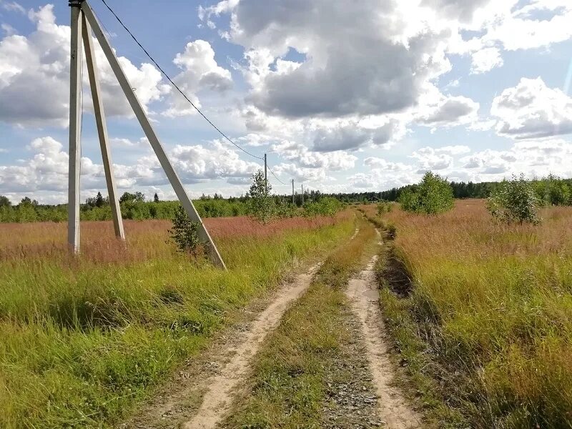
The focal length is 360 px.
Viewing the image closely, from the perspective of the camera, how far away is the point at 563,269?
17.7ft

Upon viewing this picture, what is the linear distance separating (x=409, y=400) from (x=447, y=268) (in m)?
3.61

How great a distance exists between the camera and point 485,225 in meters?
11.4

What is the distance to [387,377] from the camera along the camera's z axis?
4027 millimetres

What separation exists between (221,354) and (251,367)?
1.93ft

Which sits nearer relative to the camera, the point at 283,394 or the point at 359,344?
the point at 283,394

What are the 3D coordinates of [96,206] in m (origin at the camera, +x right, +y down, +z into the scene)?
(-22.01, -0.87, 42.00)

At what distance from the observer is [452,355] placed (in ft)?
13.7

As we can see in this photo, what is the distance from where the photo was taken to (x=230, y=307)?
21.0ft

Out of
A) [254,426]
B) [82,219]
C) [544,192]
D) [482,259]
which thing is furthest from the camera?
[82,219]

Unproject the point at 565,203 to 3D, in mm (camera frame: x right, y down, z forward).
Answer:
(25919, -1029, 33500)

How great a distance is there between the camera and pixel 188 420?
3.36m

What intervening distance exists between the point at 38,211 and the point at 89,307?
36183mm

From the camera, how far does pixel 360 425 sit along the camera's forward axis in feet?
10.4

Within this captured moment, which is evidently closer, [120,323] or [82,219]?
[120,323]

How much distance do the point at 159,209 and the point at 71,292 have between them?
42779 millimetres

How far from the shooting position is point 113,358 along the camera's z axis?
160 inches

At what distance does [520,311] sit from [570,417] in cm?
185

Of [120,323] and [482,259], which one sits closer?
[120,323]

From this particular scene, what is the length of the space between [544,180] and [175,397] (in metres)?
35.3

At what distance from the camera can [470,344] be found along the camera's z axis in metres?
4.15

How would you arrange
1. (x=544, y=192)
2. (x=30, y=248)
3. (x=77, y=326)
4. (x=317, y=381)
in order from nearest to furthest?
(x=317, y=381) < (x=77, y=326) < (x=30, y=248) < (x=544, y=192)

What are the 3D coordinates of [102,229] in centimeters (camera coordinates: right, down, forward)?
(-691, 58, 1360)
